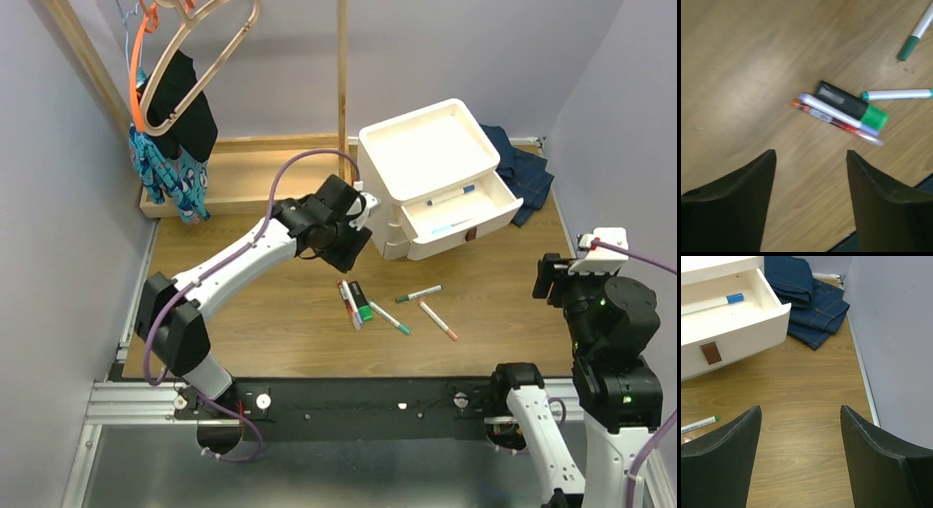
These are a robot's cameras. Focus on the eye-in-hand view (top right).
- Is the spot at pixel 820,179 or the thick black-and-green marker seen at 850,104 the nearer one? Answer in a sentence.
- In the depth comparison of the spot at pixel 820,179 and the thick black-and-green marker seen at 850,104, the closer one is the thick black-and-green marker seen at 850,104.
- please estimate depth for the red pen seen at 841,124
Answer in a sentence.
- The camera sees the red pen seen at 841,124 at a depth of 28.5 centimeters.
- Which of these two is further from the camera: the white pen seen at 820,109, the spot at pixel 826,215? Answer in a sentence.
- Measured from the camera, the farther of the white pen seen at 820,109 and the spot at pixel 826,215 is the spot at pixel 826,215.
